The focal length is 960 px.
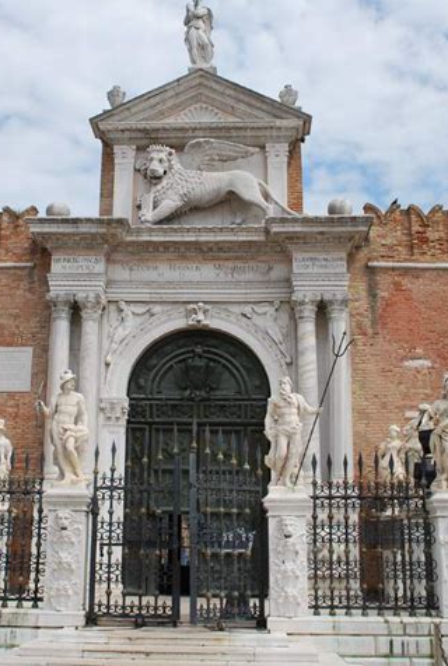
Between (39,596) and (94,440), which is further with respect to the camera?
(94,440)

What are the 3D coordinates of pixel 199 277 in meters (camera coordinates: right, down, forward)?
(-0.45, -1.02, 17.77)

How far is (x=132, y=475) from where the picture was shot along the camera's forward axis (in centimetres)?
1700

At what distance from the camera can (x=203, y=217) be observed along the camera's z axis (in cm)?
1823

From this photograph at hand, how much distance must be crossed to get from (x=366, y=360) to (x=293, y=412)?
202 inches

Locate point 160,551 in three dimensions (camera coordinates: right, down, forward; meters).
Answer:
(-0.88, 3.02, 13.41)

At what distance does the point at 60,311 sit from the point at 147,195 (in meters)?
2.84

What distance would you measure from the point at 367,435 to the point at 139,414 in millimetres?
4073

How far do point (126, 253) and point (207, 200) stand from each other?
1.83m

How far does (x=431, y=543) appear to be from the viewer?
487 inches

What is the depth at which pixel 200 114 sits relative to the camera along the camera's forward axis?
1872cm

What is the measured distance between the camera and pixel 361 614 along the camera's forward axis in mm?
12211

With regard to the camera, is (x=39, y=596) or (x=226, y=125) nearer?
(x=39, y=596)

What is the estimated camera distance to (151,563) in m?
15.7

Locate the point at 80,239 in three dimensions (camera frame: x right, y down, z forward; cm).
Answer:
(-261, -169, 1739)

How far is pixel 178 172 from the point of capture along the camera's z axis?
59.8 feet

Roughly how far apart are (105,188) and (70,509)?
8143 mm

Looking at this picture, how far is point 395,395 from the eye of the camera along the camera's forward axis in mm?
17446

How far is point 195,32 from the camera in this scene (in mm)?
19504

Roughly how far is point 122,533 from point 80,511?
843mm

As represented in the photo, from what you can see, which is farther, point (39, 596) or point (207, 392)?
point (207, 392)
